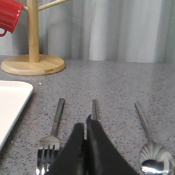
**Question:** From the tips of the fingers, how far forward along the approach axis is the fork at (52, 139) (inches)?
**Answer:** 5.8 inches.

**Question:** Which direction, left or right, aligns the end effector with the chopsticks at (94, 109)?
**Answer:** Right.

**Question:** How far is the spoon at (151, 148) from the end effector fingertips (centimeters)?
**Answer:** 21.1 centimeters.

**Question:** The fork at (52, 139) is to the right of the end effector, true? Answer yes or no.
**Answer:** No.

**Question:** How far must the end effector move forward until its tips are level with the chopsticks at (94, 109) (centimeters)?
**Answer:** 25.1 centimeters.

